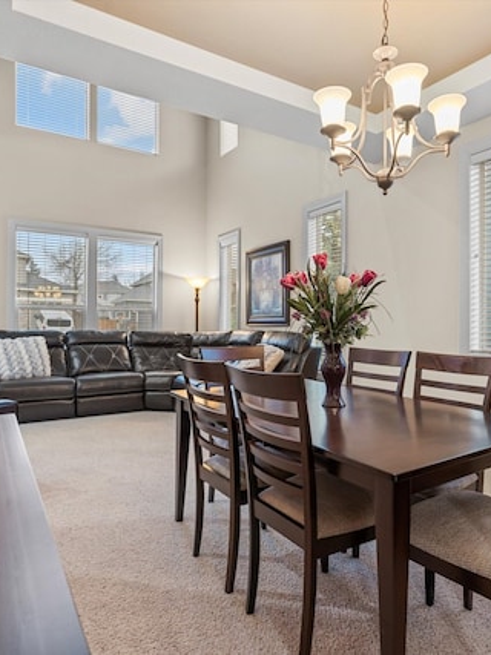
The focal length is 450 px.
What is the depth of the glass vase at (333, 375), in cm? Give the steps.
Edge pixels: (331, 343), (336, 408)
True size: about 29.6 cm
Size in pixels = sqrt((336 - 331)^2 + (408 - 343)^2) = 65 px
Depth = focal length * true size / size in pixels = 450 * 29.6 / 65 = 204.9 cm
